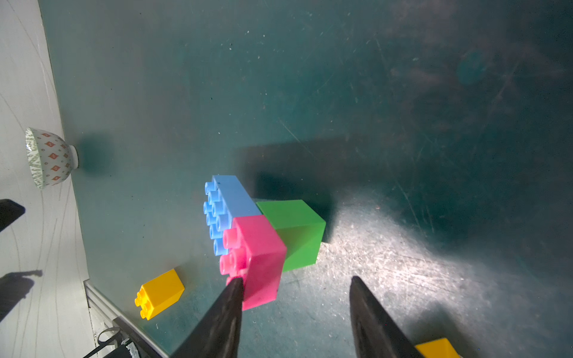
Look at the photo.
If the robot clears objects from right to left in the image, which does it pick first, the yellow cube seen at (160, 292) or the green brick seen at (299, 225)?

the green brick

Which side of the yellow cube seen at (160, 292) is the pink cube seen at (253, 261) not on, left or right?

left

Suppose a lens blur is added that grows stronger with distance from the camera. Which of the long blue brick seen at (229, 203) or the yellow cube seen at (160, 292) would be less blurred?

the long blue brick

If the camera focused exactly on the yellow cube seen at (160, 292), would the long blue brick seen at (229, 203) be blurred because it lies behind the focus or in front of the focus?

in front of the focus

